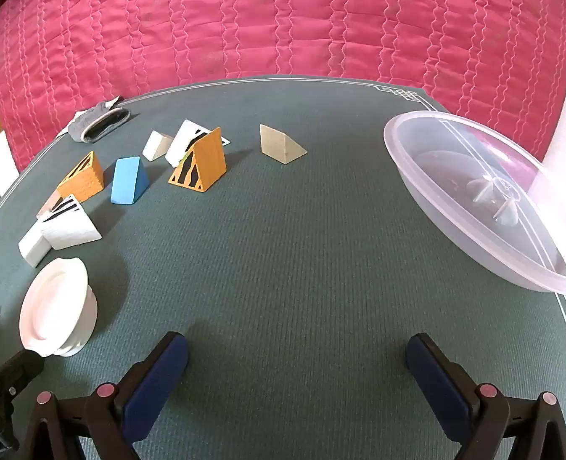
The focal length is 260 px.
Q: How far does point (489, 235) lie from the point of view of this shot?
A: About 10.1 cm from the camera.
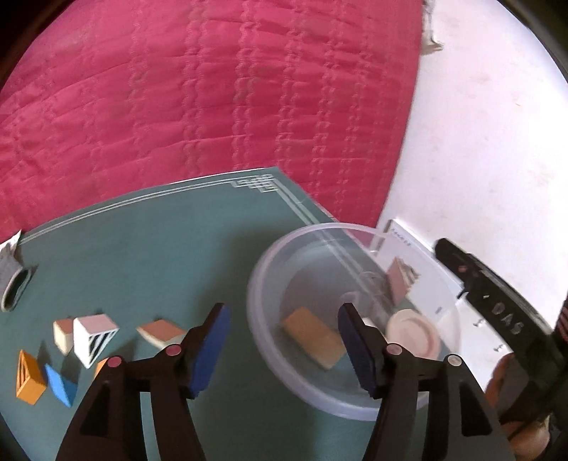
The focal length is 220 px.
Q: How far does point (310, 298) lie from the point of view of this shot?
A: About 22.2 cm from the camera.
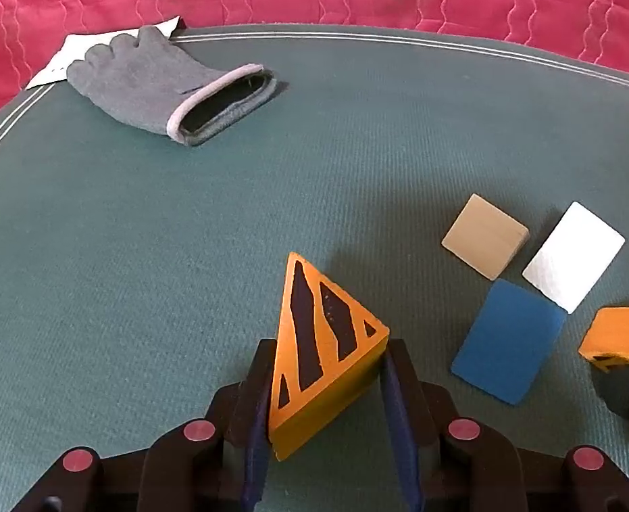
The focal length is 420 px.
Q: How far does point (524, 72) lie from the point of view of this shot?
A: About 31.4 cm from the camera.
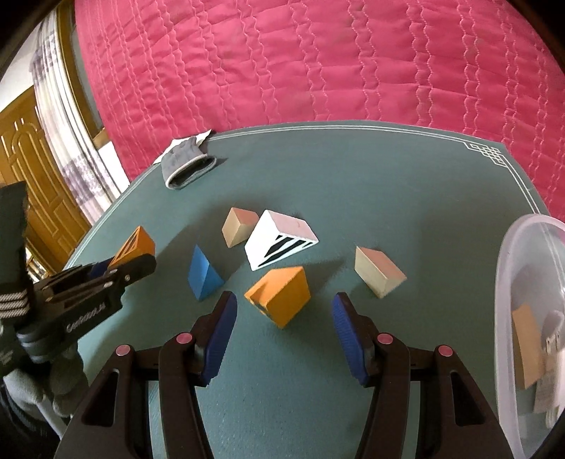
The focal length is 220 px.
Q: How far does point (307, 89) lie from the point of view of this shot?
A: About 33.4 cm from the camera.
